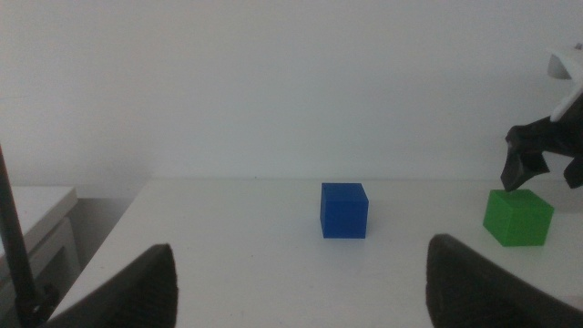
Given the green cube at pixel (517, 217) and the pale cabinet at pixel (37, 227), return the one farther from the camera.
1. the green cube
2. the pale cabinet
2
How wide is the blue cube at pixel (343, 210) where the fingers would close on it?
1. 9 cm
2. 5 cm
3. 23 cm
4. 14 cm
2
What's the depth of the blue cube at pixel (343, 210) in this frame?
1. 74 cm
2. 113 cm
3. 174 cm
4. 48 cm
4
